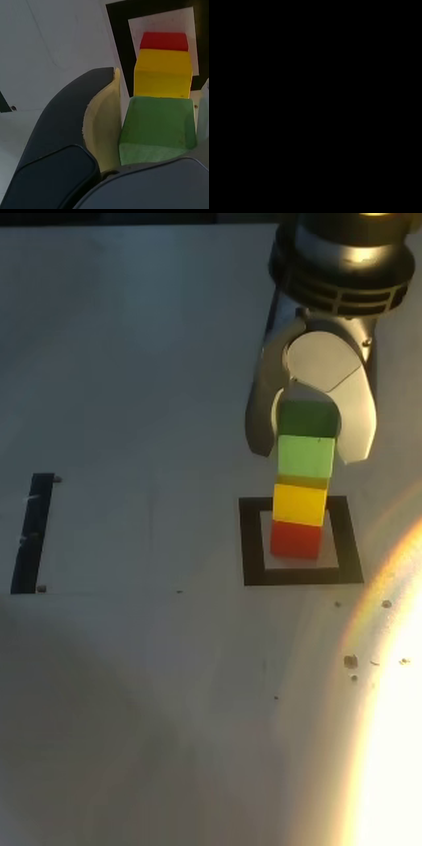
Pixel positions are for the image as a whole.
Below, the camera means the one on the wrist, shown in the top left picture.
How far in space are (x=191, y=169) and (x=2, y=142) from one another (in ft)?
1.224

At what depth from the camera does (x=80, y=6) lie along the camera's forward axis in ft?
0.750

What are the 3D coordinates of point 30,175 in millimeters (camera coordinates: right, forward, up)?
(-21, 70, -20)

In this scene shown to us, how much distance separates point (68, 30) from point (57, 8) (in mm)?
24

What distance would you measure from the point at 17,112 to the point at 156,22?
0.739 ft

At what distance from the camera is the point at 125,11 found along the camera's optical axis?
220mm

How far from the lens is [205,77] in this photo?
0.239 metres

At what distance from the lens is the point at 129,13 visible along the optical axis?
0.221m

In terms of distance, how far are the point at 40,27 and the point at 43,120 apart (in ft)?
0.634

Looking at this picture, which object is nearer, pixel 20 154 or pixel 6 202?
pixel 6 202

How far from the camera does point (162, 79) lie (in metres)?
0.170

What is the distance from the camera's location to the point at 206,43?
0.718 feet

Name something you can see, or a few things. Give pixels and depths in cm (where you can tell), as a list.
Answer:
- green cube [158,131]
- red cube [164,40]: 20.7 cm
- yellow cube [163,74]: 16.8 cm

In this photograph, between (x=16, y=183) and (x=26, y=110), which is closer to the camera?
(x=16, y=183)

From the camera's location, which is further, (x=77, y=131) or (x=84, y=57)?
(x=84, y=57)

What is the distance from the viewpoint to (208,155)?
63 millimetres

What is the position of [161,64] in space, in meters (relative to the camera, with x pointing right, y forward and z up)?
(0.043, 0.175, 0.030)

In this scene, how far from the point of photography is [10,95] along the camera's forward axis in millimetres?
320
